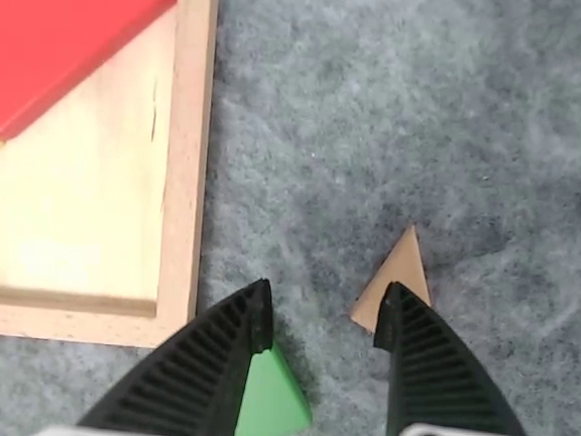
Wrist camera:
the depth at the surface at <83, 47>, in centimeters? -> 13.1 centimeters
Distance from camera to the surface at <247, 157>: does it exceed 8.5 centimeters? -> yep
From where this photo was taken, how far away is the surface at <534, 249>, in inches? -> 5.6 inches
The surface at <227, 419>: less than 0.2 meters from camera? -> yep
